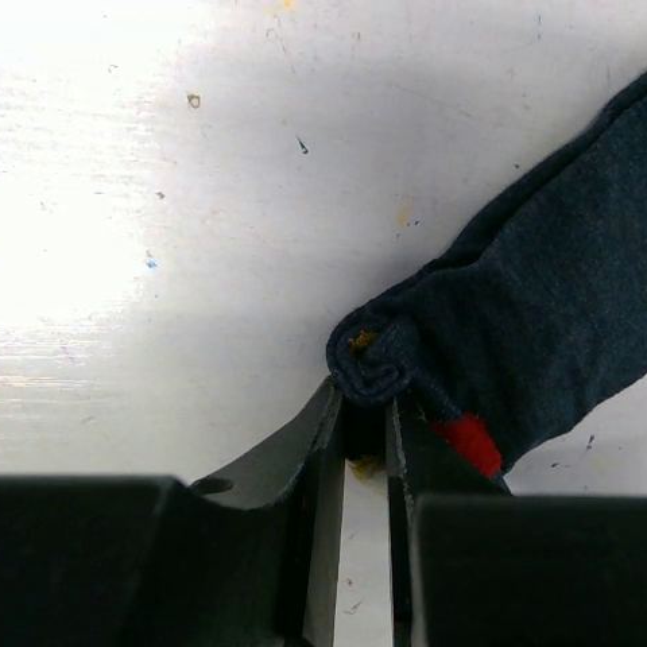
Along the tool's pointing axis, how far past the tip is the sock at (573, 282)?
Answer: 26 mm
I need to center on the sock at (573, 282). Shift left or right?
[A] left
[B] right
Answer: B
